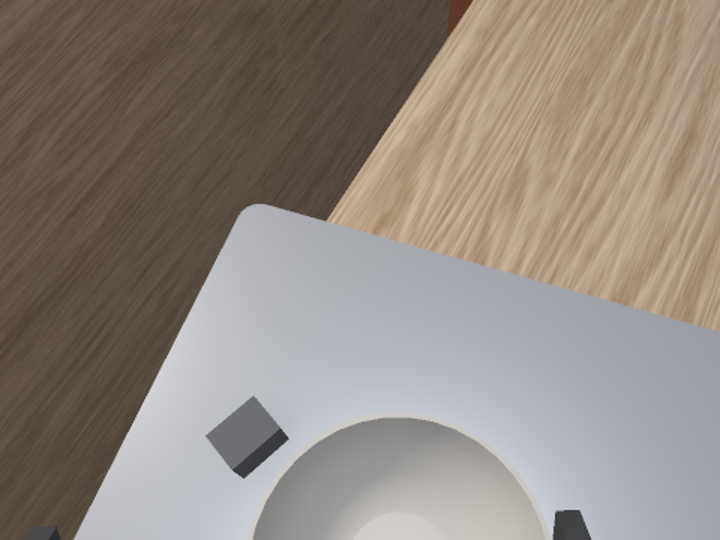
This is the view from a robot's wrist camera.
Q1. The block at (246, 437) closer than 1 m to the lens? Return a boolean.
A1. true

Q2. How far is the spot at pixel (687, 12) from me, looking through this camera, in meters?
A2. 0.587 m

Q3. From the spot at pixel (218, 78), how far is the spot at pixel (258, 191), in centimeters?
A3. 27.2 cm

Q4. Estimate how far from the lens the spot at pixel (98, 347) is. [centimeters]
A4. 91.4 cm

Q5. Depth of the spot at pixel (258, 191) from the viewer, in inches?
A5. 44.8 in

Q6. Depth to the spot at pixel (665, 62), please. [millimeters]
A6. 563 mm

